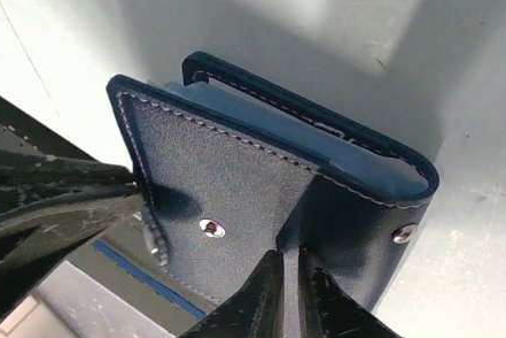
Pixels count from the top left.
Operator: Gripper pointing at the bare metal snap @ 212,229 with under 1 centimeter of offset from its axis?
Robot: no
Operator: How far must the end effector move forward until its tips are level with the bare metal snap @ 212,229? (Unit: centimeters)
Robot: 0.8
Operator: How far are the fingers' ends from the wallet? (Unit: centimeters)
Robot: 3.9
